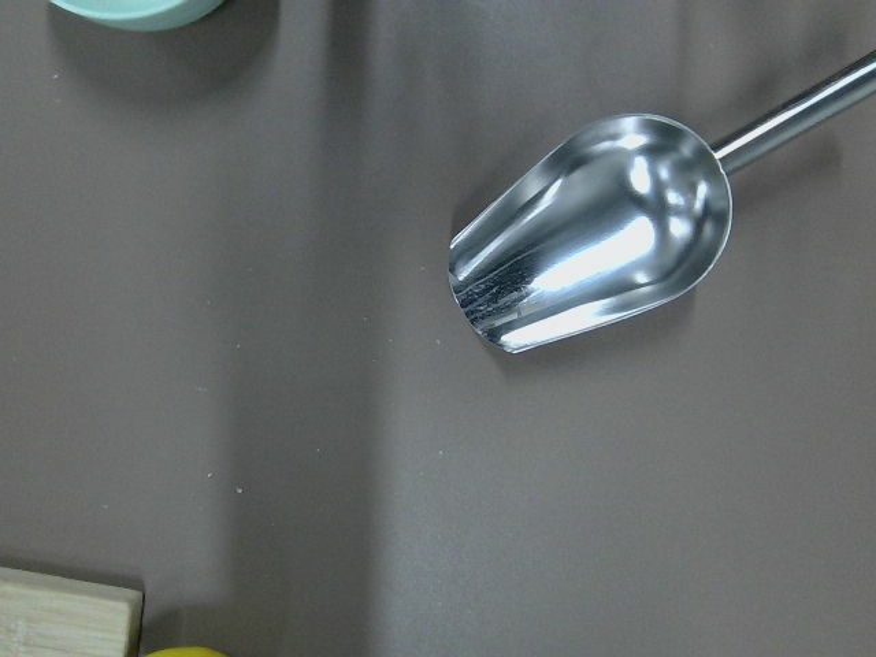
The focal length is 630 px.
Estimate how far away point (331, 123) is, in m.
0.361
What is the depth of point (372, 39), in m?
0.360
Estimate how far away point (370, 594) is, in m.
0.365
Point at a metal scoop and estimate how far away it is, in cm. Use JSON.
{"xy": [612, 226], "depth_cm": 33.4}
